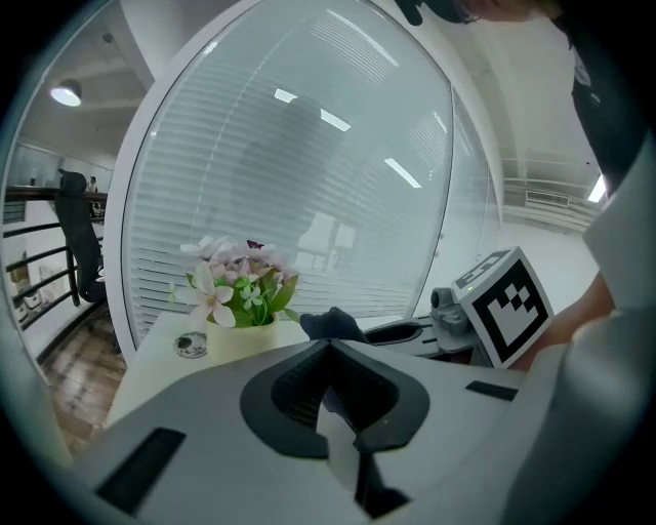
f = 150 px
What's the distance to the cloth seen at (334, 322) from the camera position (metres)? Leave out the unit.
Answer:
0.14
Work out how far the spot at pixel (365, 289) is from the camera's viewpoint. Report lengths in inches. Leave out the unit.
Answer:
21
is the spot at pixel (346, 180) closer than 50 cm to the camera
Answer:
Yes.
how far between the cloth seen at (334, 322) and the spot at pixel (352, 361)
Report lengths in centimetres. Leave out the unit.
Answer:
6
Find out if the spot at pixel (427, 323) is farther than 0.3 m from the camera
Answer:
No.
